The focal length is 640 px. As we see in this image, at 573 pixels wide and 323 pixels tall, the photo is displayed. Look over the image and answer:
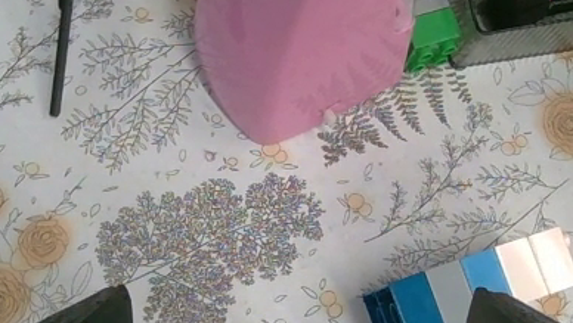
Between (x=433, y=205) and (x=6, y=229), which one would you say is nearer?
(x=6, y=229)

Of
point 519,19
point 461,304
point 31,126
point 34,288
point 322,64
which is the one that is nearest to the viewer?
point 461,304

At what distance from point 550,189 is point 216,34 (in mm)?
225

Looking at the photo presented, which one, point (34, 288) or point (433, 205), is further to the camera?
point (433, 205)

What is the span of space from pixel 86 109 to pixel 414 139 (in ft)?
0.654

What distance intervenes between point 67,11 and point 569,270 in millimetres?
306

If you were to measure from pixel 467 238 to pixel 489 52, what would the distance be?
4.62 inches

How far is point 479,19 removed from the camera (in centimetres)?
42.0

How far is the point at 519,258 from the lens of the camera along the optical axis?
1.027ft

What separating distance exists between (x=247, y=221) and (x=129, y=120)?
9.4 cm

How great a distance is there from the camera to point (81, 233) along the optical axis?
0.363 metres

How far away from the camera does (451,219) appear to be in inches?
15.10

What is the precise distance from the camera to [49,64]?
15.45 inches

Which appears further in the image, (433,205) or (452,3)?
(452,3)

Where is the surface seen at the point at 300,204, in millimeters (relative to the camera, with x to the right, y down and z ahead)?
(9, 26, 379)

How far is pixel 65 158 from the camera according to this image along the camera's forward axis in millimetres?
375

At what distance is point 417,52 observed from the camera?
0.389 meters

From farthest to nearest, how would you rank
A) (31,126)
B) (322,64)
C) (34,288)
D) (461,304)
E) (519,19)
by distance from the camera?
(519,19)
(31,126)
(34,288)
(322,64)
(461,304)

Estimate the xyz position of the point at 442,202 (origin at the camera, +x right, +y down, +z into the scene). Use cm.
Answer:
(9.6, 2.6, 38.6)

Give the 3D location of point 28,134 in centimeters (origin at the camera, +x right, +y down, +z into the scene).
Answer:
(-15.0, -1.5, 37.8)

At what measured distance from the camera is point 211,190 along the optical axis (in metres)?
0.377

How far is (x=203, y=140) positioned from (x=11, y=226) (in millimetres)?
119

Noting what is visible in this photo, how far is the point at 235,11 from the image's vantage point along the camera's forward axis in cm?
31.6
